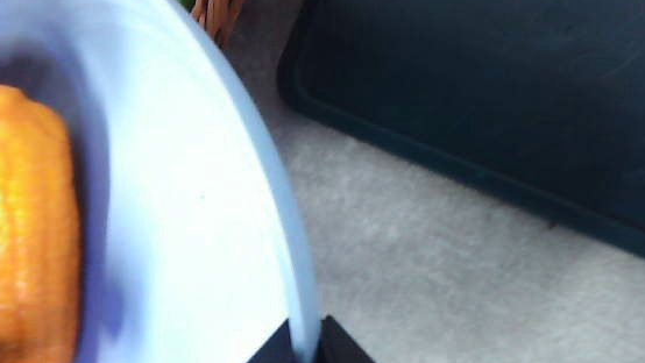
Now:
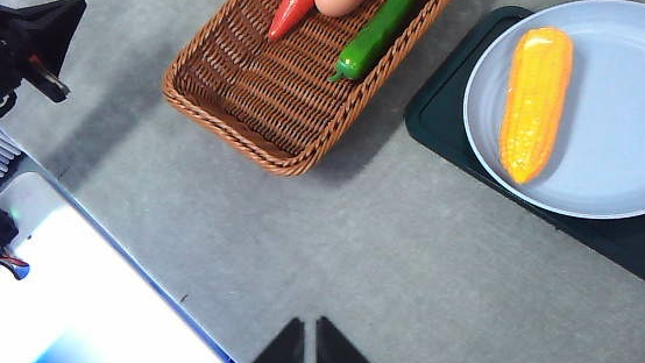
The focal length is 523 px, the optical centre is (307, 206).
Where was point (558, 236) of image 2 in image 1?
[555, 237]
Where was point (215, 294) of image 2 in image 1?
out of view
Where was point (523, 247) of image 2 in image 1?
[501, 267]
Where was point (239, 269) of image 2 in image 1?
out of view
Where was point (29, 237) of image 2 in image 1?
out of view
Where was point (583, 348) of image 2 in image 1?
out of view
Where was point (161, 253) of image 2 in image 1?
hidden
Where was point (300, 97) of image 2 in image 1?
hidden
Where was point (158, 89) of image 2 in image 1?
out of view
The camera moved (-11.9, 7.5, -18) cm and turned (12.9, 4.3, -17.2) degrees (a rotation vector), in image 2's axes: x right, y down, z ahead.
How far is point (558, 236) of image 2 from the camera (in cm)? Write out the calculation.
In image 1: (555, 237)
Lens distortion: small
Corrected for the turn = (555, 237) rotated by (-12.9, -4.3, 17.2) degrees = (483, 424)
Disparity in y = 424 - 236 = 188 px
Pixels from centre = 424 - 206 = 218 px
Depth = (focal length * move down - pixels from centre * move ahead) / disparity = (523 * 7.5 - 218 * (-18)) / 188 = (3922.5 - (-3924)) / 188 = 7846.5 / 188 = 41.7 cm
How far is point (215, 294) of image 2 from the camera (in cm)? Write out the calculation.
In image 1: out of view, so can't triangulate
Depth by eye ≈ 47.7 cm
